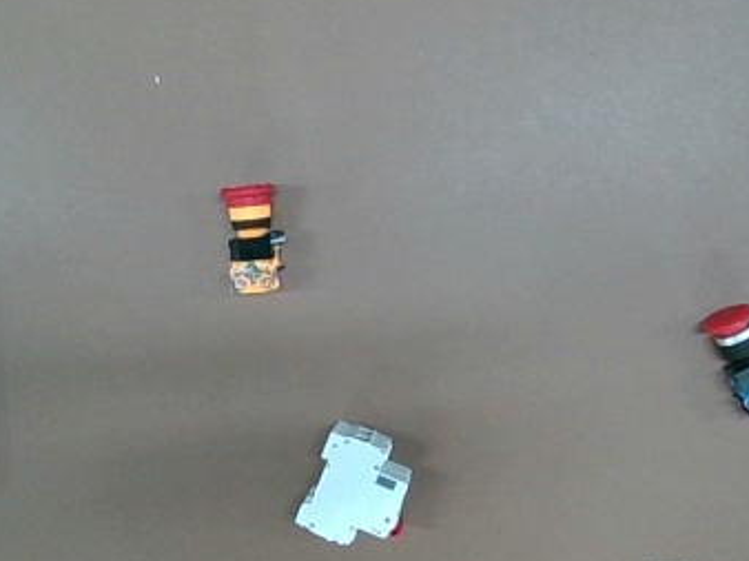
Suppose the image is rotated 180 degrees. Which of the red-capped orange push-button at <253, 238> or the white moulded circuit breaker at <353, 488> would end up nearer the bottom edge?
the red-capped orange push-button

Would a gripper starting at the right edge of the image have more or less risk of hitting the red-capped orange push-button at <253, 238> than one at the left edge?
less

If y grows downward from the top of the photo, does the white moulded circuit breaker at <353, 488> have a smaller y than the red-capped orange push-button at <253, 238>?
no

